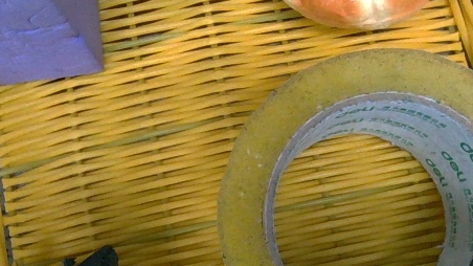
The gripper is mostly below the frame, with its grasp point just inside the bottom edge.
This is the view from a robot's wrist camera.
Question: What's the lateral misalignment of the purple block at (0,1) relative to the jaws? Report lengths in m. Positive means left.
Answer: +0.088

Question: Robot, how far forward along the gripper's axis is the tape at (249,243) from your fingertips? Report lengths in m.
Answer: 0.025

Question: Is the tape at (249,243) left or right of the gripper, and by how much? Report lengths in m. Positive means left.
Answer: +0.011

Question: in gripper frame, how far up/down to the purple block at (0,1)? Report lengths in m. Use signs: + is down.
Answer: -0.052

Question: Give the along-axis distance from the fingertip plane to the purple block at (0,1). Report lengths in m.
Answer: 0.061

